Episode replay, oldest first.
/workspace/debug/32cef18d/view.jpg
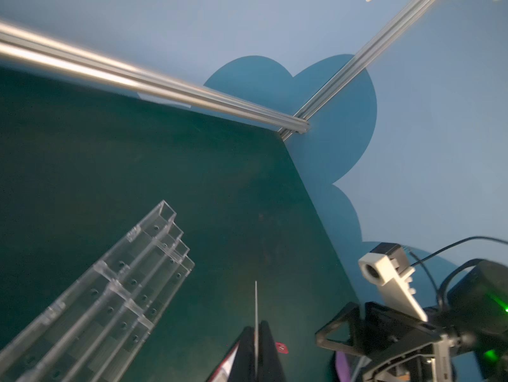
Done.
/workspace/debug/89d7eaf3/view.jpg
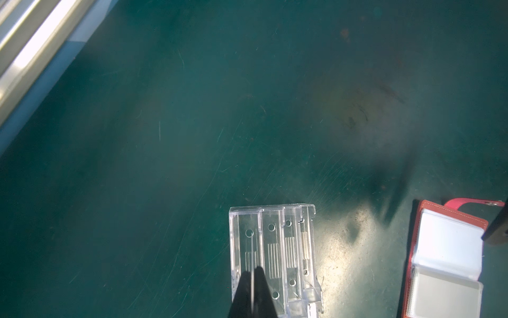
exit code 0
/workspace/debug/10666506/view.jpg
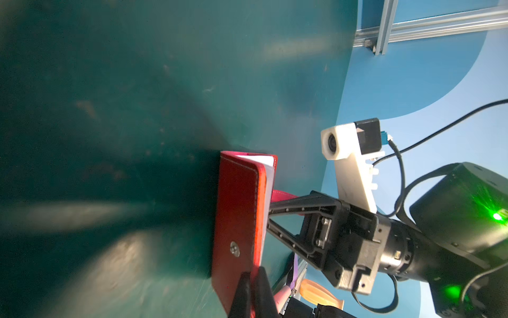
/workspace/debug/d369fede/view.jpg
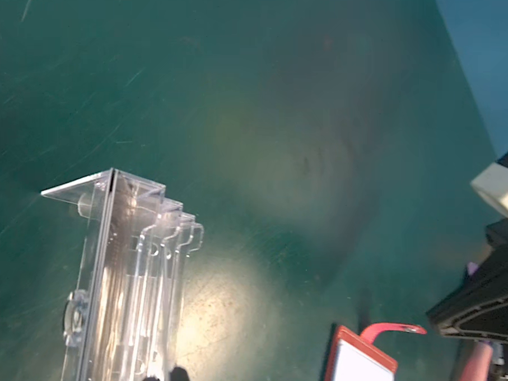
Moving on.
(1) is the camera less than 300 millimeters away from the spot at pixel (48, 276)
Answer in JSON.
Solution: {"answer": true}
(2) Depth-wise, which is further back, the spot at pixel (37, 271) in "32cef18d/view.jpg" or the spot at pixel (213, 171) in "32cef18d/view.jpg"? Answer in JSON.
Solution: {"answer": "spot at pixel (213, 171) in \"32cef18d/view.jpg\""}
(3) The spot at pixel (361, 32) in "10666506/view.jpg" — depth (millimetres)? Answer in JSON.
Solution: {"answer_mm": 545}
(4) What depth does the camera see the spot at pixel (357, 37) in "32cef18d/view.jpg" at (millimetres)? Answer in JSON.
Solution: {"answer_mm": 552}
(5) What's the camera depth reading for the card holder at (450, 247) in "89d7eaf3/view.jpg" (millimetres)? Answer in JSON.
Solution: {"answer_mm": 236}
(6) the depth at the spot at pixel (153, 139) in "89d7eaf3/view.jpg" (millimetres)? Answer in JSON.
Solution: {"answer_mm": 217}
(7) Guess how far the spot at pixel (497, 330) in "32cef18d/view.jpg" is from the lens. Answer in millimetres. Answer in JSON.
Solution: {"answer_mm": 228}
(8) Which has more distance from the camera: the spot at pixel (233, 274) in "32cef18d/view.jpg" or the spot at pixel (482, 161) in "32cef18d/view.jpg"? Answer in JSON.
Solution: {"answer": "spot at pixel (482, 161) in \"32cef18d/view.jpg\""}
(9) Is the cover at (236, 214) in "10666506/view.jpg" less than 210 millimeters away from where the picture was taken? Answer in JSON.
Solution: {"answer": true}
